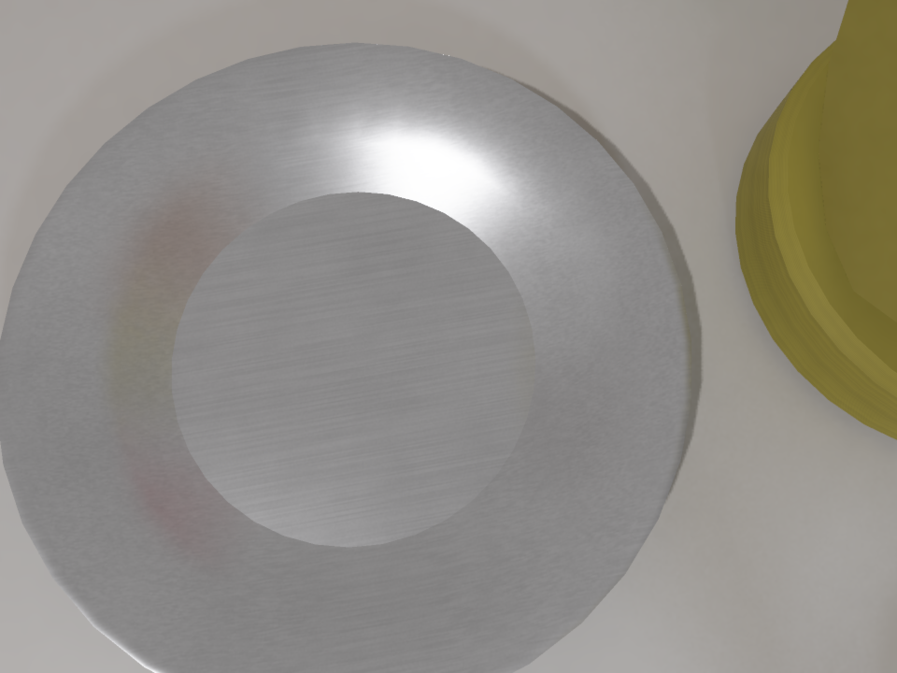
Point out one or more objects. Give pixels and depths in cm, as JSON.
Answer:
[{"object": "plate", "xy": [344, 372], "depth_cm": 24.1}]

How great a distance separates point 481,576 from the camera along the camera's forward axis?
0.218 metres

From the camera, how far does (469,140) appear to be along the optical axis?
0.823 ft

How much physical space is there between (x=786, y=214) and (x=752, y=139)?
5.5cm

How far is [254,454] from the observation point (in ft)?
0.770

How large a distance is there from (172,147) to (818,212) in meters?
0.197

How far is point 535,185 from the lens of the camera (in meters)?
0.247

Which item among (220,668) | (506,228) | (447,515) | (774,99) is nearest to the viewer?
(220,668)

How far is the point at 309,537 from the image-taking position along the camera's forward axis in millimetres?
228

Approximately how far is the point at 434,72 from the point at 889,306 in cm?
14.9

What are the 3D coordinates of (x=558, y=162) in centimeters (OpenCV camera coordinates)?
(3.5, -5.5, 24.4)

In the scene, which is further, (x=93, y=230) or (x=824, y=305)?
(x=93, y=230)

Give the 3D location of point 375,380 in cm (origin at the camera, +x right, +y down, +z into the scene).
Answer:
(-2.3, 1.4, 24.1)

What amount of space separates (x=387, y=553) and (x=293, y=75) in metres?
0.153

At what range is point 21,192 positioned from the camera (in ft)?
0.855

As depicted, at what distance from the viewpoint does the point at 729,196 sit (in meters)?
0.262

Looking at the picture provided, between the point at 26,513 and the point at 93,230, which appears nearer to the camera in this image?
the point at 26,513

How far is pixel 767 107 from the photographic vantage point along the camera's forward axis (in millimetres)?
270
